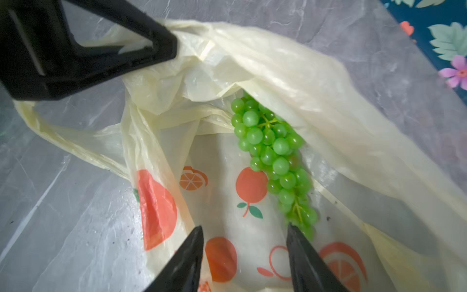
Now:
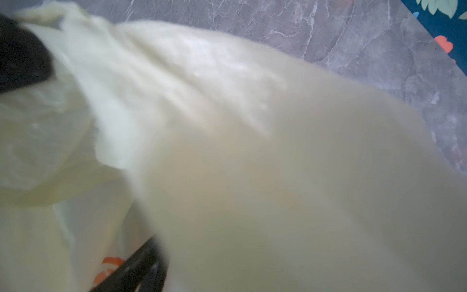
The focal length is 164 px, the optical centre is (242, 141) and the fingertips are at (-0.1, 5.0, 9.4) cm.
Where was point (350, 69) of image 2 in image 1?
[330, 48]
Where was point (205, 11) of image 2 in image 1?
[222, 8]
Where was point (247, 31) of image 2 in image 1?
[253, 21]
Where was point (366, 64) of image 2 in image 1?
[342, 44]
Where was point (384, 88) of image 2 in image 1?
[355, 61]
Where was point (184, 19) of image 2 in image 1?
[207, 14]
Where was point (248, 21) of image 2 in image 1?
[254, 14]
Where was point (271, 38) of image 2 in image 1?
[271, 26]
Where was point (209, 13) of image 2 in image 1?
[225, 10]
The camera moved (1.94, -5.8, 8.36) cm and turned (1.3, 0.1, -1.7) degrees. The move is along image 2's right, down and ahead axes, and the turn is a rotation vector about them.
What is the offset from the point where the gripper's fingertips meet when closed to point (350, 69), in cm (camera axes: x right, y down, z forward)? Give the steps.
Match in image 1: (330, 48)
Lens distortion: small
Without the rotation = (330, 48) rotated by (-1.3, -0.1, 1.7) degrees = (331, 56)
Parallax in x = 331 − 350 = -19 px
Pixels from centre = 331 − 242 = 89 px
Depth = (focal length × move right − pixels from centre × move ahead) / parallax = (164 × 1.94 − 89 × 8.36) / (-19) = (318.16 − 744.04) / (-19) = -425.88 / (-19) = 22.4 cm
Right of the camera ≈ 14.7 cm
Down from the camera ≈ -9.3 cm
From the fingertips = (right, down, depth) − fingertips = (14.7, -9.3, 22.4) − (-0.1, 5.0, 9.4) = (14.8, -14.3, 13.0) cm
Between the fingers? no
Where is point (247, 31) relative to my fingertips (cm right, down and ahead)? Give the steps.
Match in image 1: (253, 21)
Lens distortion: small
Without the rotation = (253, 21) rotated by (-1.3, -0.1, 1.7) degrees = (256, 27)
Parallax in x = 256 − 247 = 9 px, too small to triangulate
Depth by eye ≈ 22.3 cm
Right of the camera ≈ 0.6 cm
Down from the camera ≈ -14.1 cm
From the fingertips = (right, down, depth) − fingertips = (0.6, -14.1, 22.3) − (-0.1, 5.0, 9.4) = (0.7, -19.1, 12.9) cm
Between the fingers? no
